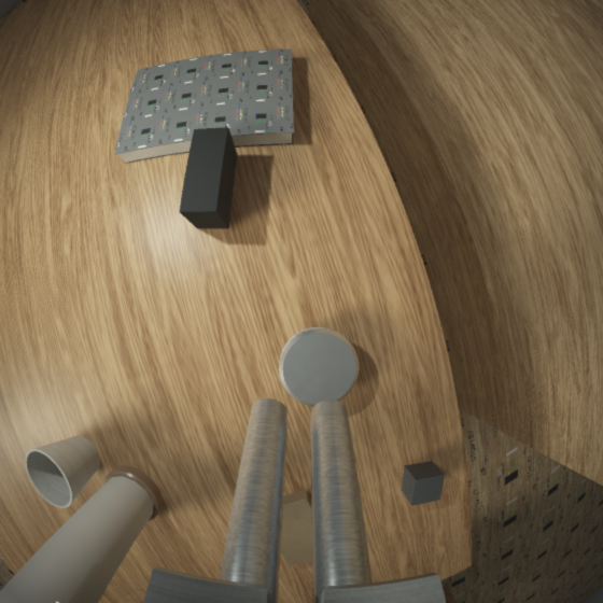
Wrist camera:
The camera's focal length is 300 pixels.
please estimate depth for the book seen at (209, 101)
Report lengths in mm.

about 317 mm

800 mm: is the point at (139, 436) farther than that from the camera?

no

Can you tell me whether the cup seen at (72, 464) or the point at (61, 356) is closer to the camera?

the cup seen at (72, 464)

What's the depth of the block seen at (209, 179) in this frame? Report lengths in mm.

about 278 mm

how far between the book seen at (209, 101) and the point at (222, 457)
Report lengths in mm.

about 454 mm

